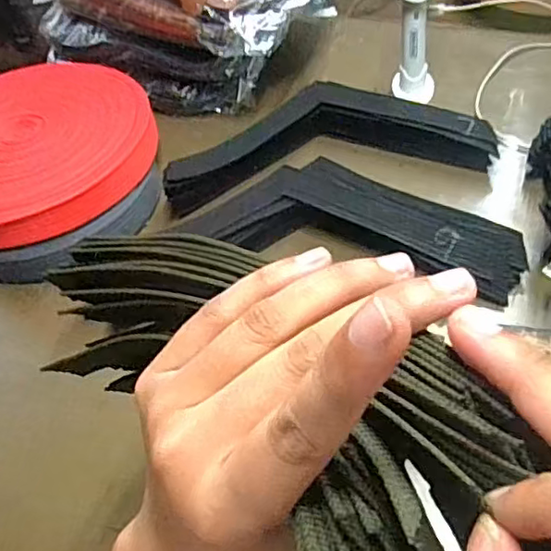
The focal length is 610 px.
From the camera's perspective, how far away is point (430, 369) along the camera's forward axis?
0.155 m

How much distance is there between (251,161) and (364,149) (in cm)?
12.2

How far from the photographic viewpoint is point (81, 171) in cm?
57.3

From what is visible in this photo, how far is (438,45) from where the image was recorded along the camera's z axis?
0.789 metres

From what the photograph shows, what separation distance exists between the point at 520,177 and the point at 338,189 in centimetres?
19.1

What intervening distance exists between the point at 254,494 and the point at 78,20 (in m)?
0.708

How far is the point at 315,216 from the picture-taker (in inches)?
21.39

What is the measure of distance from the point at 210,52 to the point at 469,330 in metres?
0.579

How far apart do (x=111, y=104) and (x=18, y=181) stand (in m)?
0.122

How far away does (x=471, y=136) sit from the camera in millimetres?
597

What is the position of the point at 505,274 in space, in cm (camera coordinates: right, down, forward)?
(19.6, -0.1, 50.2)

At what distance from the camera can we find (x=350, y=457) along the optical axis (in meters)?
0.153

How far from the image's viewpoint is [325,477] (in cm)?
14.9

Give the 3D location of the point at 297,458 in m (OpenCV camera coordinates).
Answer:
(0.005, 0.040, 0.136)

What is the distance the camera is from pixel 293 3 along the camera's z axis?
0.627m

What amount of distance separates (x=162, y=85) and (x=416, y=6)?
29.2 cm

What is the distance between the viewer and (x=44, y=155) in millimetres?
596

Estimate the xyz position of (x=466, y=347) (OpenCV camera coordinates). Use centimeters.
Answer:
(4.7, 1.7, 14.5)
